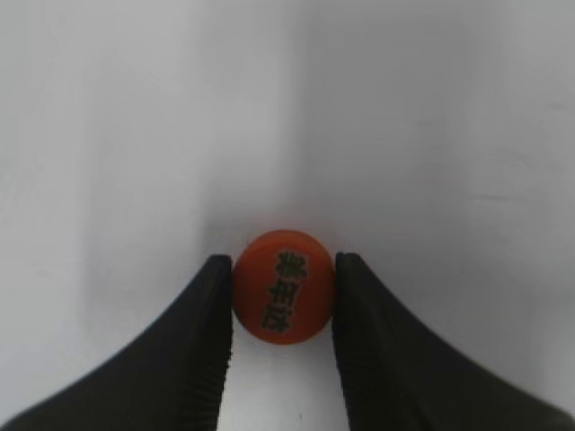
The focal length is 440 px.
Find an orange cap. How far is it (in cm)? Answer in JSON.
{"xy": [284, 277], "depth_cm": 11.3}
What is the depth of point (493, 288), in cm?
11.1
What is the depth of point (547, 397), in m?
0.111
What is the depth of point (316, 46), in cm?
10.8
